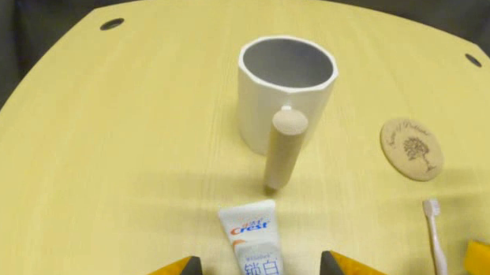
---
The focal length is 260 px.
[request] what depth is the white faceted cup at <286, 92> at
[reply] Around 166mm
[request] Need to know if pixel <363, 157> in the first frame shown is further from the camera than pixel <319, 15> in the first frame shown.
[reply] No
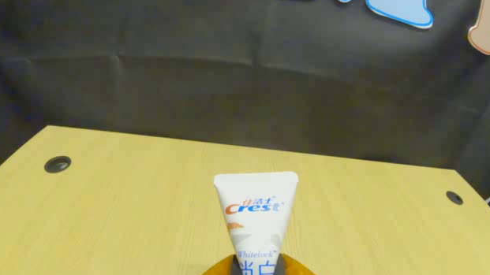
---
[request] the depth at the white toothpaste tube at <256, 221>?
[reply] Around 132mm
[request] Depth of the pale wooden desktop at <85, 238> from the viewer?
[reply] Around 267mm
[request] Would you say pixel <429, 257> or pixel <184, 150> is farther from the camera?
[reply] Pixel <184, 150>
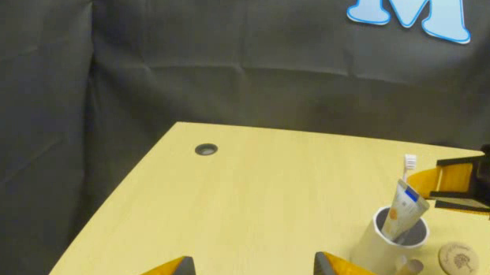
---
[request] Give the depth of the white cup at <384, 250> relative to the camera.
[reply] Around 243mm
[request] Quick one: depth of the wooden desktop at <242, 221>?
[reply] Around 402mm
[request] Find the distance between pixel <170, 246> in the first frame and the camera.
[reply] Around 182mm
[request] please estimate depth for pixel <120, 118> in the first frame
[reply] Around 262mm
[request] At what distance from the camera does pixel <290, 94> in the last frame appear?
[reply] Around 726mm
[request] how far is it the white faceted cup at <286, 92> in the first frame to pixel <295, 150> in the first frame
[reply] Around 46mm
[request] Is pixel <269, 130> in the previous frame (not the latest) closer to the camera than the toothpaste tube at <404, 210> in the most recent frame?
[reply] No
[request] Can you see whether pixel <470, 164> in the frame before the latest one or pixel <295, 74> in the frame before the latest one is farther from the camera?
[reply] Pixel <470, 164> in the frame before the latest one
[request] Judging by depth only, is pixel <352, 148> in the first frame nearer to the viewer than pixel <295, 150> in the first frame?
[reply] No
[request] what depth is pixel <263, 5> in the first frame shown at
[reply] Around 466mm
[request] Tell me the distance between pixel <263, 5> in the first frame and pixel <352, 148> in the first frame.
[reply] Around 405mm
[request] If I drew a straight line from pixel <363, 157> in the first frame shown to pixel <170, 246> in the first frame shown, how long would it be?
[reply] Around 212mm
